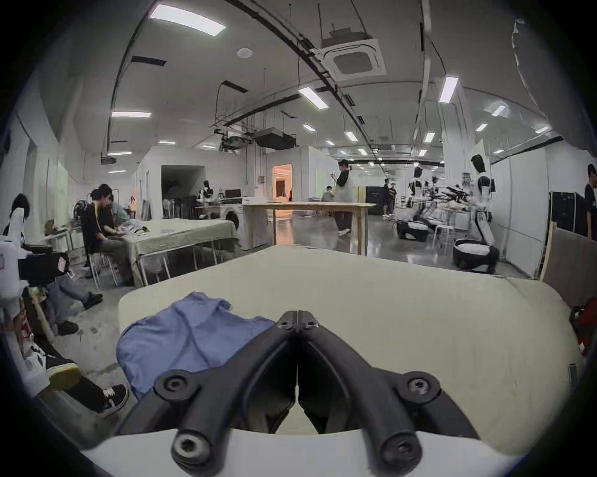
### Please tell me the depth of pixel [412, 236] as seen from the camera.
roughly 315 cm

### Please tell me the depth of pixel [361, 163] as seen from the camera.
roughly 704 cm

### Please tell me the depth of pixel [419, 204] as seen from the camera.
roughly 304 cm

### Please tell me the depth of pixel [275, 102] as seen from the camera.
roughly 403 cm

